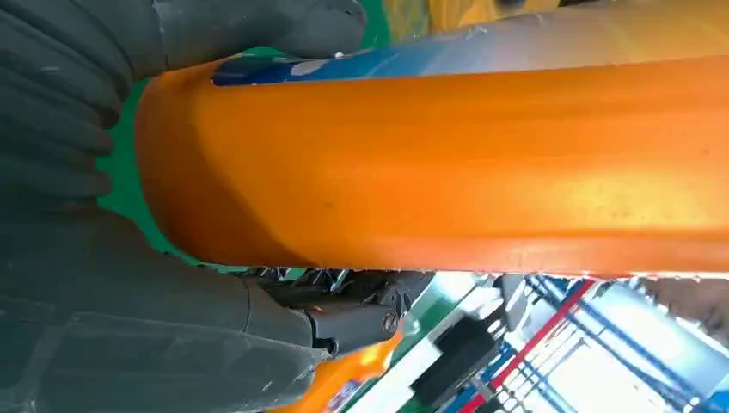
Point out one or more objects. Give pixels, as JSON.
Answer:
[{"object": "bottle", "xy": [448, 164]}]

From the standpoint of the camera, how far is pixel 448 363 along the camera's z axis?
0.988 meters
